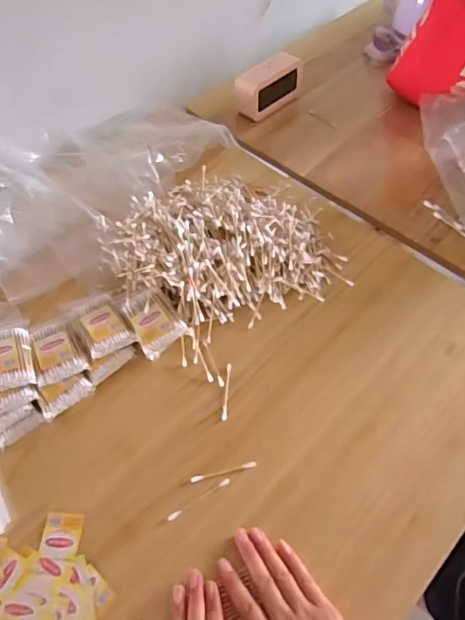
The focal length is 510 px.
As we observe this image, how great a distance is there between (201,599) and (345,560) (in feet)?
0.485

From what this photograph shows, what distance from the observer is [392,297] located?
69.6 centimetres

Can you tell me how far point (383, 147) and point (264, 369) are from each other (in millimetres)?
491

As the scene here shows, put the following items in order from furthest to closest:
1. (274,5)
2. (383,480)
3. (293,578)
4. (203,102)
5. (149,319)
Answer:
(274,5)
(203,102)
(149,319)
(383,480)
(293,578)

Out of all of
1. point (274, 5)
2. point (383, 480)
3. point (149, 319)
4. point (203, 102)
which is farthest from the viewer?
point (274, 5)

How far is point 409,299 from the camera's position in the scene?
0.692 m

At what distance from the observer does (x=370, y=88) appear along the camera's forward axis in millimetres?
1001

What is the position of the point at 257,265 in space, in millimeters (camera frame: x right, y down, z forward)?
(33, -60, 683)

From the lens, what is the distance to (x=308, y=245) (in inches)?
28.39

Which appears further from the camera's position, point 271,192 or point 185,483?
point 271,192

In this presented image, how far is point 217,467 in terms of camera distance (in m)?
0.581

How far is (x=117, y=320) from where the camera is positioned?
0.634 meters

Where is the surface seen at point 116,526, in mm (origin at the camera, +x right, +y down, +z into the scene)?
(-121, 224, 555)

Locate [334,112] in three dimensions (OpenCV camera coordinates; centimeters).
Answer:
(19.4, -37.8, 95.9)

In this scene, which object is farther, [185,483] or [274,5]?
[274,5]

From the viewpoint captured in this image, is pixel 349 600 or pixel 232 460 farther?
pixel 232 460

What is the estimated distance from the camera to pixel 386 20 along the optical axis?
44.64 inches

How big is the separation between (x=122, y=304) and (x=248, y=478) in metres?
0.256

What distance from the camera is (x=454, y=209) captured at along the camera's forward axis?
0.802 metres

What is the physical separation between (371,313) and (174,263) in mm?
269

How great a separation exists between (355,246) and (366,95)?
1.390 feet

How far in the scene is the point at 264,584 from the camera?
0.504 metres

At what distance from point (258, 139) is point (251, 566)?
67.7 centimetres
